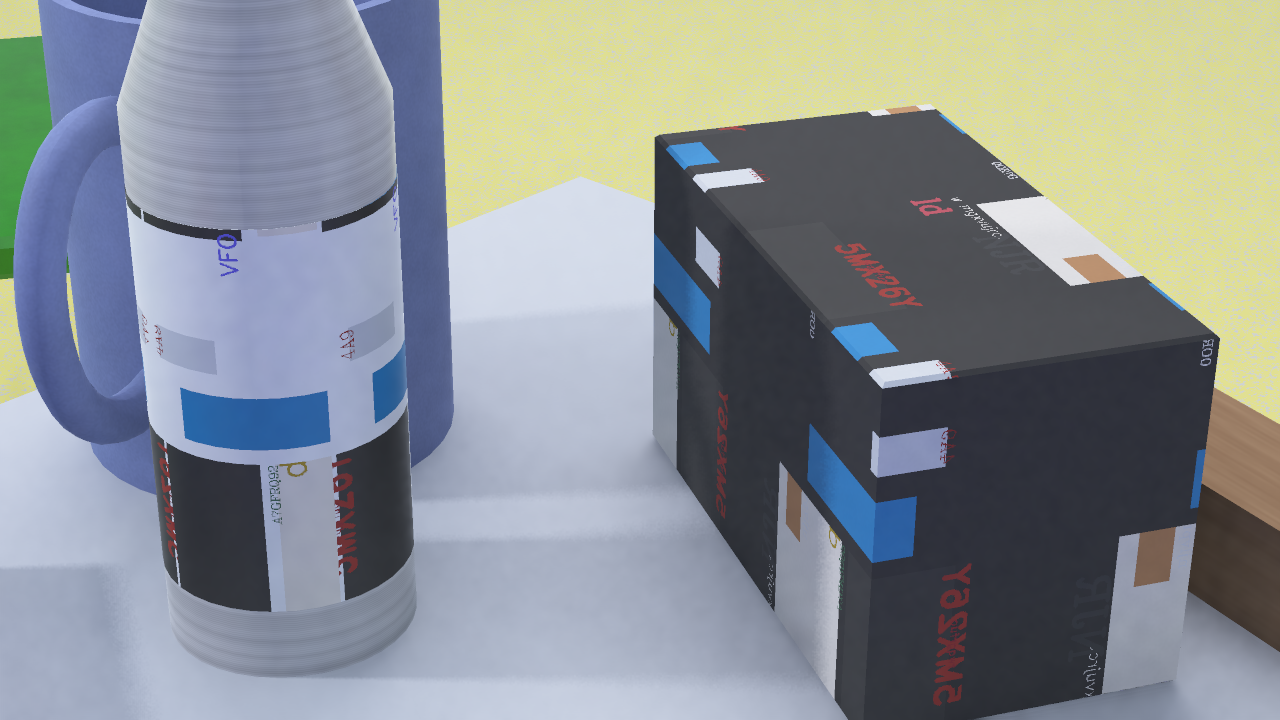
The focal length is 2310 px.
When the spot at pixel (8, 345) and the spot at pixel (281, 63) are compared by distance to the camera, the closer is the spot at pixel (281, 63).
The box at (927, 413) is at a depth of 398 millimetres.
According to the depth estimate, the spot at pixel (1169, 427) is 416 millimetres from the camera.
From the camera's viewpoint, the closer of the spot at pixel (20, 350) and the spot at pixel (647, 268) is the spot at pixel (647, 268).
